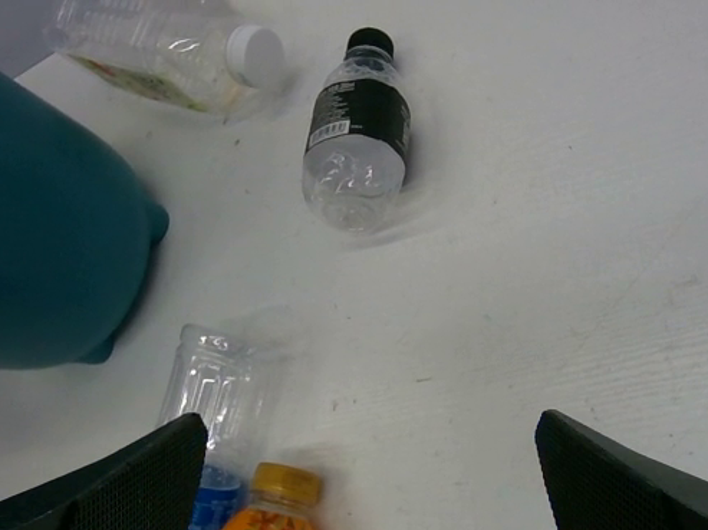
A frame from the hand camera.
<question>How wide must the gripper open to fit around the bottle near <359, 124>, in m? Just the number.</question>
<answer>0.058</answer>
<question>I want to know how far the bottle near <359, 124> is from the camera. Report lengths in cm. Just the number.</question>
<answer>32.0</answer>
